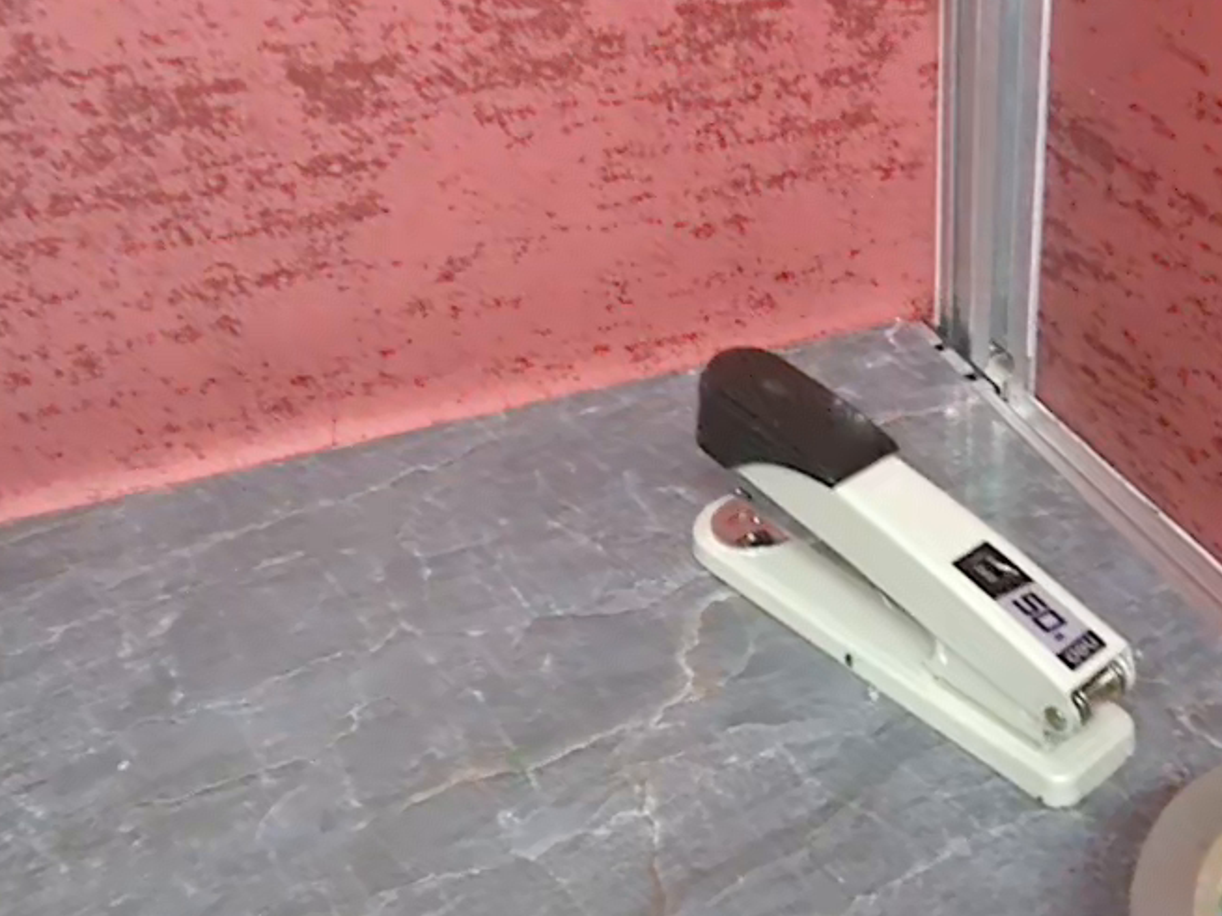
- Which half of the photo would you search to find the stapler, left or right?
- right
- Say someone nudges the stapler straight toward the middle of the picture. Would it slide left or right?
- left
